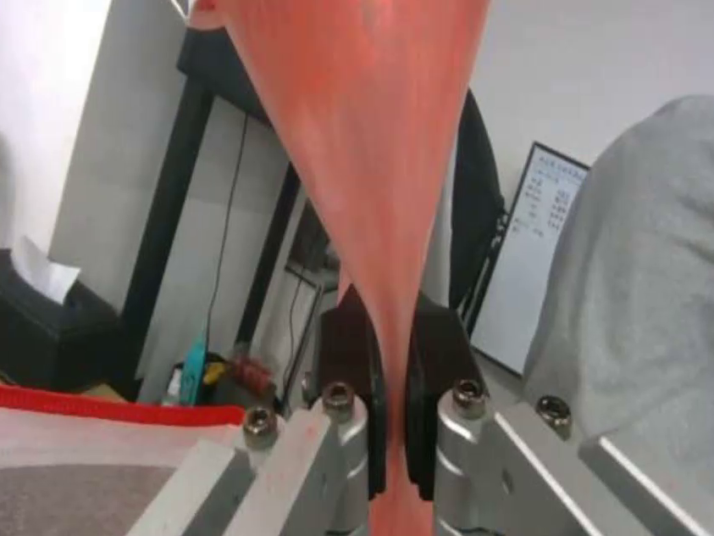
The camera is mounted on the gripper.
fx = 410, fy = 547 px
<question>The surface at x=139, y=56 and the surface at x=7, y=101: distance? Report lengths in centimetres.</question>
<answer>25.5</answer>
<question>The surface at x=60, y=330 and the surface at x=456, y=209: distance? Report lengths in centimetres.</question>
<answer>119.7</answer>
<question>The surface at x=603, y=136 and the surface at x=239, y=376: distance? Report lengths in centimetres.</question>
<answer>225.4</answer>
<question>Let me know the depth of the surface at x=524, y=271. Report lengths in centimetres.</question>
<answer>226.2</answer>
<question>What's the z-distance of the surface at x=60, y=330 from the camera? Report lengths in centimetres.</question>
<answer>57.7</answer>
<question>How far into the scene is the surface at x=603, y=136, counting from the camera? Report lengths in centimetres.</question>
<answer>234.8</answer>
